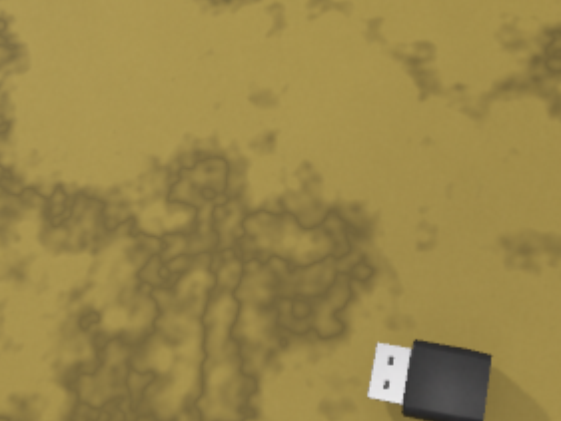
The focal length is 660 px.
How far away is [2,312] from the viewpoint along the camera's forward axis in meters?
0.197

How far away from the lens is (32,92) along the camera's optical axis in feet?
0.741

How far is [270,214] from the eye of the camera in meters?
0.194

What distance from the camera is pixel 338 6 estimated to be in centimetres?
21.7

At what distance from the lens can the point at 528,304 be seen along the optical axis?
0.562 ft

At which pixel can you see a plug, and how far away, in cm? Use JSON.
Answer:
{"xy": [432, 382], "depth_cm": 15.9}

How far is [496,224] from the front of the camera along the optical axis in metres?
0.181

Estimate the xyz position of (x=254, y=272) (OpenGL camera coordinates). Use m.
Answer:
(-0.007, -0.018, -0.188)

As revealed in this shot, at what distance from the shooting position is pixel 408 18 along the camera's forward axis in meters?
0.211

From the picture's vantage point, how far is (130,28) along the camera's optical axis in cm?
22.9
